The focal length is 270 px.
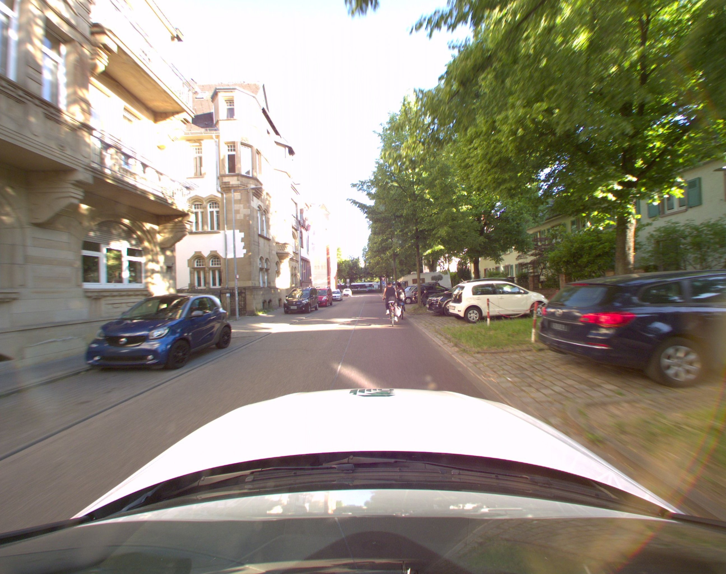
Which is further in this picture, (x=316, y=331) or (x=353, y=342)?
(x=316, y=331)

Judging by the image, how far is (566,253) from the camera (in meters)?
15.2

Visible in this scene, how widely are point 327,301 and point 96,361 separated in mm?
18846

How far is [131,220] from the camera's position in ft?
28.5

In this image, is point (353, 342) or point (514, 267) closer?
point (353, 342)

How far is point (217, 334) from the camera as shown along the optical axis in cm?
724

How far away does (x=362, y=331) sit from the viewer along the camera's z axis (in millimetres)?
9280

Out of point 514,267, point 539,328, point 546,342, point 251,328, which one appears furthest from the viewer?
point 514,267

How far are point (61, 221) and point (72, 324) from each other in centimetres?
247

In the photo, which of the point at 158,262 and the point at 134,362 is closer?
the point at 134,362

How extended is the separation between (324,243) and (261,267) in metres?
35.0

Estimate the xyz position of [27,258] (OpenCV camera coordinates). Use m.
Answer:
(-7.44, -0.58, 5.93)

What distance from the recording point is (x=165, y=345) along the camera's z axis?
5427 mm

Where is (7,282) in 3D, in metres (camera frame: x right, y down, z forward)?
(-7.55, -0.07, 5.70)

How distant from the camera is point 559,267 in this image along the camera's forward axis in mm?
16881

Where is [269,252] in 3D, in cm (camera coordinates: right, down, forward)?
(-746, -244, 2057)

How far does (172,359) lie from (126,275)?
16.8 ft

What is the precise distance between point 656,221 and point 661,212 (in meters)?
0.51

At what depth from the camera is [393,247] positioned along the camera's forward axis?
26.6 meters

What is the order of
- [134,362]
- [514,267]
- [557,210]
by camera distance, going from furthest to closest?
[514,267] → [557,210] → [134,362]

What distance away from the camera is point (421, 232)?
622 inches

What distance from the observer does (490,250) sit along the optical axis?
71.6ft

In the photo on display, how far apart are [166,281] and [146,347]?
562 cm
